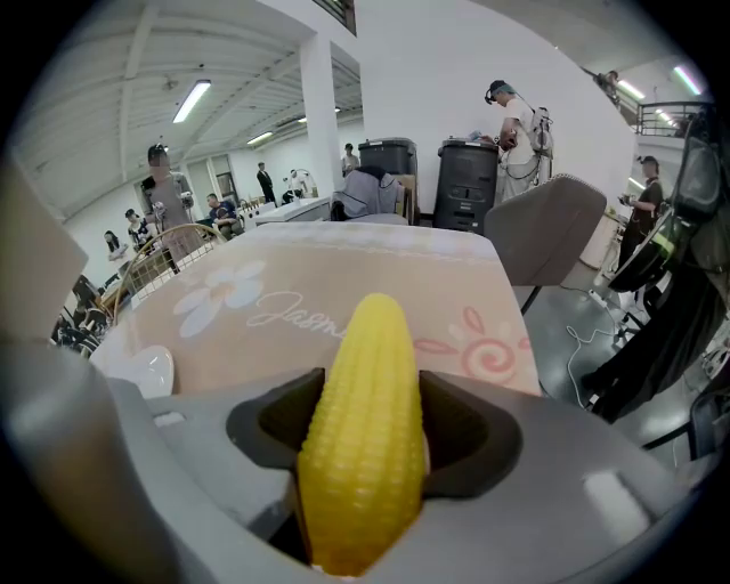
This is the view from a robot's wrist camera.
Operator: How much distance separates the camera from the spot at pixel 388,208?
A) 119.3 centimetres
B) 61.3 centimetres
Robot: A
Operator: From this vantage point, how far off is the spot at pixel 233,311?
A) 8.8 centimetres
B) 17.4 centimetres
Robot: B
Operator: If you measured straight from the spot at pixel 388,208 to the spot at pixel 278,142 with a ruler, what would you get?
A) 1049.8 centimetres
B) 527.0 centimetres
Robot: B
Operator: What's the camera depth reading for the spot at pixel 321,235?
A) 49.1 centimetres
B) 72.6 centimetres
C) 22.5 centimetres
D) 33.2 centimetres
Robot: D
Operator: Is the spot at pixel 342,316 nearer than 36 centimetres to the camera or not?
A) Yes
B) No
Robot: A
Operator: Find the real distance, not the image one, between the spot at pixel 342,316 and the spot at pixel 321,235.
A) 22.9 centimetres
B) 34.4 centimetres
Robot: A
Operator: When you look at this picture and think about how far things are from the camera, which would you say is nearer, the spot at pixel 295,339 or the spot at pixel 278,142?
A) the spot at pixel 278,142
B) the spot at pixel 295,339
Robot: B
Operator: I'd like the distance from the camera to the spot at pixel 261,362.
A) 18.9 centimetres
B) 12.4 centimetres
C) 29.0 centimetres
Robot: B
